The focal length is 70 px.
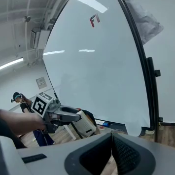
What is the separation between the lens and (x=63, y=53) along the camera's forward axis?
585mm

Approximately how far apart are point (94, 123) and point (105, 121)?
193 millimetres

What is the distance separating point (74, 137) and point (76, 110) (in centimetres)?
169.4

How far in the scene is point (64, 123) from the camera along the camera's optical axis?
331 mm

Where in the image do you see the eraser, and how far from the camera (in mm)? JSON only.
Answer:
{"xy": [84, 125], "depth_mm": 294}

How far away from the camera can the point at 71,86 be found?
2.195 ft

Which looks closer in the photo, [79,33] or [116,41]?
[116,41]

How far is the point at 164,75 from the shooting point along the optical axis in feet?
2.081

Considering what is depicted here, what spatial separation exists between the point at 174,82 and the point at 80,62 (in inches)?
44.98

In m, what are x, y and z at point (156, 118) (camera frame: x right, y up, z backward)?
(0.270, -0.120, -0.195)

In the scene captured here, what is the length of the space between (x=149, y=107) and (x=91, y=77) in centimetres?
33.6

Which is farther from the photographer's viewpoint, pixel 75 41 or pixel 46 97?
pixel 75 41

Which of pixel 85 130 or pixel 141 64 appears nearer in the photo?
pixel 141 64

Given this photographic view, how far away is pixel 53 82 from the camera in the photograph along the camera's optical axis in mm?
1056

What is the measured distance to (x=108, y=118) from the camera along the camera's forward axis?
44.5cm

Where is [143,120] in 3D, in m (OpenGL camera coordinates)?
(0.252, -0.149, -0.253)

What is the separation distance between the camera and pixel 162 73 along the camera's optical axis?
0.658 metres

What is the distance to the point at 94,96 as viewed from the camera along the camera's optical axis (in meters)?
0.470
